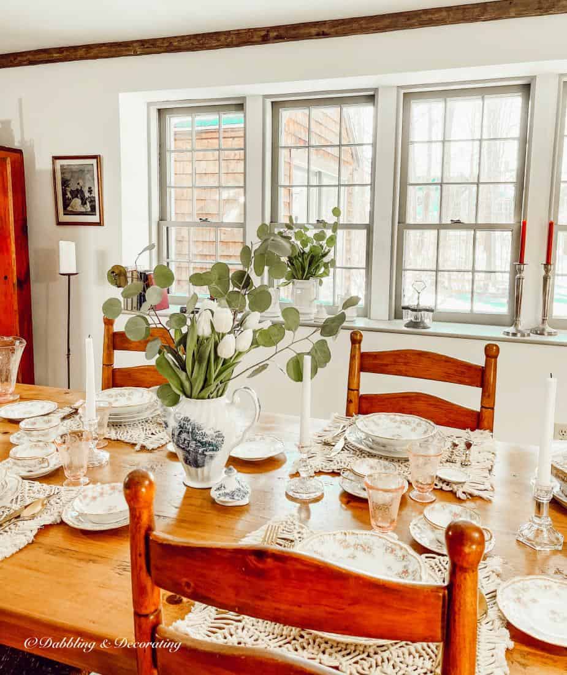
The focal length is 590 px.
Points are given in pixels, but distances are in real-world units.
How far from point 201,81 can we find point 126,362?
1690mm

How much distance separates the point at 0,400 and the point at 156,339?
95cm

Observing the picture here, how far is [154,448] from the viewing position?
5.00 ft

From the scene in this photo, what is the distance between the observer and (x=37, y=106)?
11.8 feet

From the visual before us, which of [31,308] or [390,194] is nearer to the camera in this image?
[390,194]

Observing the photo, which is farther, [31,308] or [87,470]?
[31,308]

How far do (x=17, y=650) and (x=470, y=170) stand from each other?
2884mm

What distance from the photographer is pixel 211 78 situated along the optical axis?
10.5 ft

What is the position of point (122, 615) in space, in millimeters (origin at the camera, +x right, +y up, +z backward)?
(-233, -402, -852)

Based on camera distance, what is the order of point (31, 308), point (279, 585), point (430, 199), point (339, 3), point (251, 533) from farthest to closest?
1. point (31, 308)
2. point (430, 199)
3. point (339, 3)
4. point (251, 533)
5. point (279, 585)

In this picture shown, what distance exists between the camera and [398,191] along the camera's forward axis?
322cm

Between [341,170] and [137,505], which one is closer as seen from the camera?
[137,505]

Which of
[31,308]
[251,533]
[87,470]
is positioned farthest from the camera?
[31,308]

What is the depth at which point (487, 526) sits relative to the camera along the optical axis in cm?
114

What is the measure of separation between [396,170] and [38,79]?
2245mm

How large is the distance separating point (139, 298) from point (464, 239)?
189 centimetres

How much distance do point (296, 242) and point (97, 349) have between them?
145 cm

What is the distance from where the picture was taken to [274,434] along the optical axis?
5.45ft

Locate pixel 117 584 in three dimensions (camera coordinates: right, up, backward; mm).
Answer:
(-264, -392, -932)

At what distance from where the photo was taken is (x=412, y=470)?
126 cm

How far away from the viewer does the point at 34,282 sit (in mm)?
3783

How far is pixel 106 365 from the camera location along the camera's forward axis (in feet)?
6.98

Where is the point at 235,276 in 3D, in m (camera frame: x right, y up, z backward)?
(-0.11, 0.14, -1.30)
